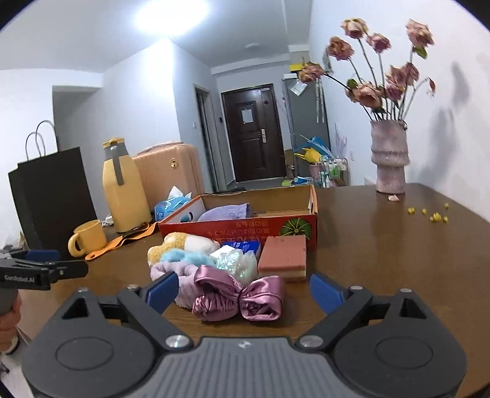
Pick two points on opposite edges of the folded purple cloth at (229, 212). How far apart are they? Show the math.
Real size ≈ 13.7 cm
Endpoints: (200, 215), (251, 210)
Apparent size = √((251 − 200)² + (215 − 210)²) = 51 px
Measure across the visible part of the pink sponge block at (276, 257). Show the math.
Real size ≈ 7.2 cm
Endpoints: (260, 257), (306, 258)
Apparent size = √((306 − 260)² + (258 − 257)²) = 46 px
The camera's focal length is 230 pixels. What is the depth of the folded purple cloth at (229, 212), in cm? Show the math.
Distance = focal length × real size ÷ apparent size = 230 × 13.7 ÷ 51 = 61.8 cm
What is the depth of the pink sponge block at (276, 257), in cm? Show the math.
Distance = focal length × real size ÷ apparent size = 230 × 7.2 ÷ 46 = 36.0 cm
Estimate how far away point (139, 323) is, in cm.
6.3
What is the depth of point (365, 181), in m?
1.543
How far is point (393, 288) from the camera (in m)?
0.263
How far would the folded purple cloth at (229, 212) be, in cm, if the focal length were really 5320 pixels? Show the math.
Distance = focal length × real size ÷ apparent size = 5320 × 13.7 ÷ 51 = 1429.1 cm
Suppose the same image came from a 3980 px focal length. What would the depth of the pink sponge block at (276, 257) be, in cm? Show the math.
Distance = focal length × real size ÷ apparent size = 3980 × 7.2 ÷ 46 = 623.0 cm
